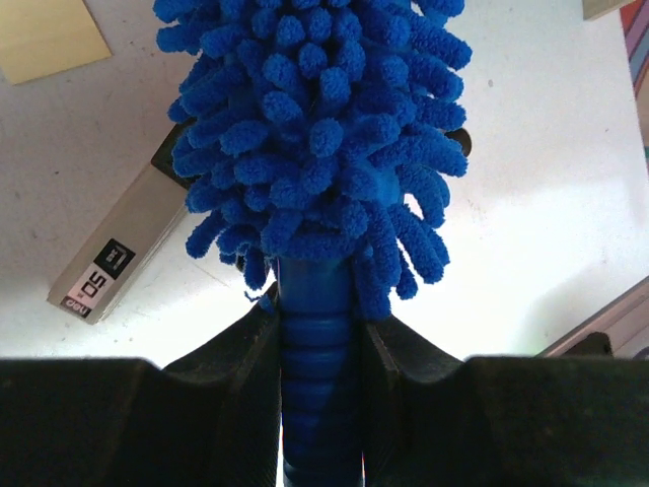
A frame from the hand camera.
distance from camera to point (370, 431)?
Answer: ~9.7 cm
Which is closer: point (378, 102), point (428, 295)?
Answer: point (378, 102)
For my depth test, please say which of point (414, 46) and point (457, 267) is the farther object.
Answer: point (457, 267)
Can you tell if point (270, 69) is closer to the camera than point (195, 287)? Yes or no?
Answer: yes
